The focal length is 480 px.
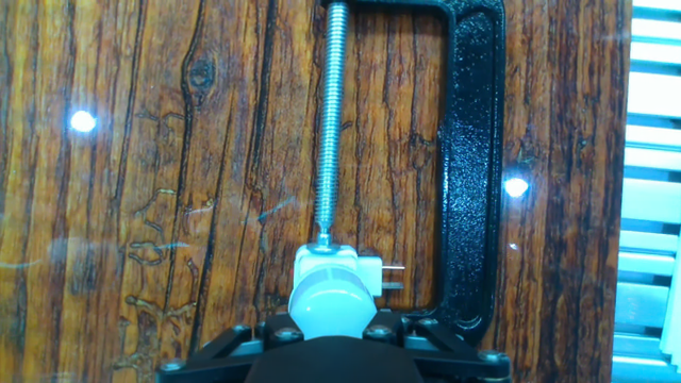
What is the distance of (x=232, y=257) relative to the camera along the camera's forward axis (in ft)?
1.19

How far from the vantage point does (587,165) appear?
362 millimetres

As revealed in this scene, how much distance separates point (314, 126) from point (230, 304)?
0.488ft

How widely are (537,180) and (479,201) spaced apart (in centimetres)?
5.1

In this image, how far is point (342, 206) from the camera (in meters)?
0.36

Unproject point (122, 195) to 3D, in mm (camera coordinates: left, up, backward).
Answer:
(165, -6, -360)

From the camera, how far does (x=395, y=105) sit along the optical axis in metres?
0.36

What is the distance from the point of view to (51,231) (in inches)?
14.25

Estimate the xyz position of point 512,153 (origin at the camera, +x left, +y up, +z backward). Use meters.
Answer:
(-0.126, 0.025, -0.361)

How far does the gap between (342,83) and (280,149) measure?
6.8 centimetres

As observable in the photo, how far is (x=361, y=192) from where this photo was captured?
1.188 feet

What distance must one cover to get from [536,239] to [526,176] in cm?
4.9

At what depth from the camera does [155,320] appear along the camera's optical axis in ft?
1.19

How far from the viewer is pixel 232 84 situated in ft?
1.18

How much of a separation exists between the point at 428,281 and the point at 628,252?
0.15 metres

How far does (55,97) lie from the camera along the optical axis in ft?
1.18

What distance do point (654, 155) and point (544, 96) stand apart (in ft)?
0.31

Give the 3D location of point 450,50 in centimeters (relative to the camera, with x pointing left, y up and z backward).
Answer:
(-7.6, 9.7, -34.3)
